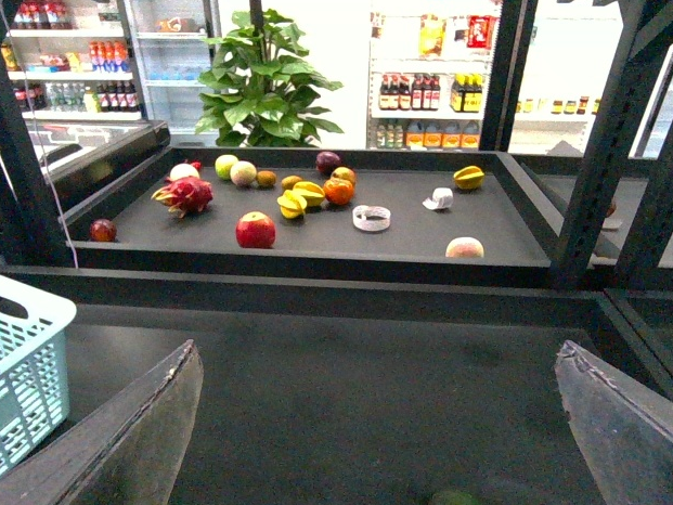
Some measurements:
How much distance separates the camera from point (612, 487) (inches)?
Maybe 3.2 in.

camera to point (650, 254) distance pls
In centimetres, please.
It's roughly 79.0 cm from the lens.

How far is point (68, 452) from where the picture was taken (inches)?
The depth is 2.5 in.

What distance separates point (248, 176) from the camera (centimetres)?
Approximately 139.2 cm.

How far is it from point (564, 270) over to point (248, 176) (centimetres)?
Best guess: 96.1 cm.

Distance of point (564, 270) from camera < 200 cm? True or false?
True

